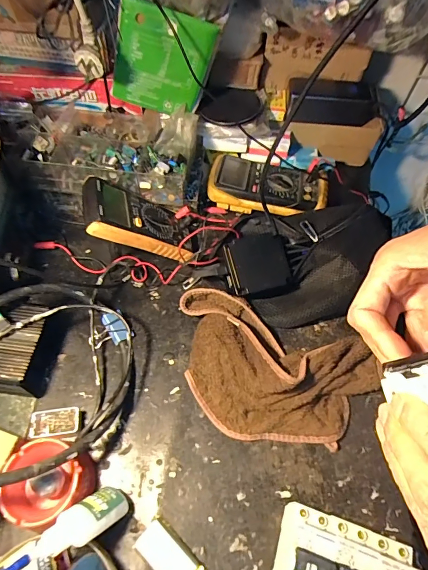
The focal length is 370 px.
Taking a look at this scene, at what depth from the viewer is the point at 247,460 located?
0.415 metres

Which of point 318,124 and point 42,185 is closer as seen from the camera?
point 42,185

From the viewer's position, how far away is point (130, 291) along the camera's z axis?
21.20 inches

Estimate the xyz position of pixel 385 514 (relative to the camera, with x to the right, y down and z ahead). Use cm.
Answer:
(17.7, 23.9, 39.2)

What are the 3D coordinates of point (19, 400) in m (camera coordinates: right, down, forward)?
(-0.240, 0.142, 0.445)

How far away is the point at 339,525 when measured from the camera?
0.348 metres

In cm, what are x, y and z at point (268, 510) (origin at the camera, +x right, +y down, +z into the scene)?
(5.6, 23.8, 39.1)

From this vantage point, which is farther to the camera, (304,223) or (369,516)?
(304,223)

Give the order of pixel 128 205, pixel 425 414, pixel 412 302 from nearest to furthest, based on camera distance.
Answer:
pixel 425 414
pixel 412 302
pixel 128 205

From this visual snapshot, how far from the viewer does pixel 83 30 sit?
1.375 feet

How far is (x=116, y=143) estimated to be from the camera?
542 mm

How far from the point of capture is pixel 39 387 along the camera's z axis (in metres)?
0.454

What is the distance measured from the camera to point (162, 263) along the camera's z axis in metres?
0.564

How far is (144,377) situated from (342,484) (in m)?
0.255

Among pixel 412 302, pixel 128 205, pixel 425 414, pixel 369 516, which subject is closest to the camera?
pixel 425 414

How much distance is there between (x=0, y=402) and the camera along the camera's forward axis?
1.453 ft

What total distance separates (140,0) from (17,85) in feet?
0.957

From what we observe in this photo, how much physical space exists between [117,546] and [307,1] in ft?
2.152

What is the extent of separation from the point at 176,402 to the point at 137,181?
30.8cm

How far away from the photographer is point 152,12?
45.0 centimetres

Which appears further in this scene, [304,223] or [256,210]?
[256,210]

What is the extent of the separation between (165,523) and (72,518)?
0.096m

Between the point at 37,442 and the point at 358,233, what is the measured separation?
1.571 feet
